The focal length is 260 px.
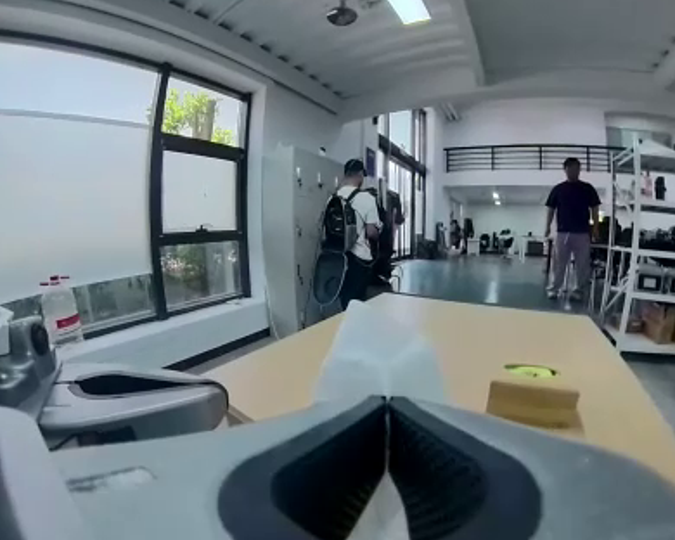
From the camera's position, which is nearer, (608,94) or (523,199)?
(608,94)

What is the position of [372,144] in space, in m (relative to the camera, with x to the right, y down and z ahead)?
(0.501, -1.960, 3.822)

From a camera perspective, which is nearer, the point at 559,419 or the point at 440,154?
the point at 559,419

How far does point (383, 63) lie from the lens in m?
2.161

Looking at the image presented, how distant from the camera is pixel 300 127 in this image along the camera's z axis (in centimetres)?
263.7

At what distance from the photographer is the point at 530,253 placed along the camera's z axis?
4.312m

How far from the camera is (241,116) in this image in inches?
93.92

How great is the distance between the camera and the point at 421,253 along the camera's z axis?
5.019 m

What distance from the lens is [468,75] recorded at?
2056mm

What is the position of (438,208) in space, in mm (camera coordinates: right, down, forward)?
(1951, -1217, 4769)

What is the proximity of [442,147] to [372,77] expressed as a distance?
8.594 ft

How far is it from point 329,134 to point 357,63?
3.088 ft

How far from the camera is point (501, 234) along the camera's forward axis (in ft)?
14.617

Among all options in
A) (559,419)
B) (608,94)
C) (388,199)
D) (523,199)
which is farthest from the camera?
(523,199)

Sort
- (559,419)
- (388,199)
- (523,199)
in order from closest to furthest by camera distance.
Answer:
(559,419)
(388,199)
(523,199)

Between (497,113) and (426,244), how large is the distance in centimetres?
287.7

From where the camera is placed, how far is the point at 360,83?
102.27 inches

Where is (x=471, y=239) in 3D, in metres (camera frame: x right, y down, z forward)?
(2.700, -0.623, 4.823)

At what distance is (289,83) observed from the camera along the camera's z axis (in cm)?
231.2

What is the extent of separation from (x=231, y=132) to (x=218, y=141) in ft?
0.534

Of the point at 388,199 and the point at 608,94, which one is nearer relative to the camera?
the point at 608,94

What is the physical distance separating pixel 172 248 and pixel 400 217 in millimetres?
2738

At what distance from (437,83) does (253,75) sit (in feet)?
5.978
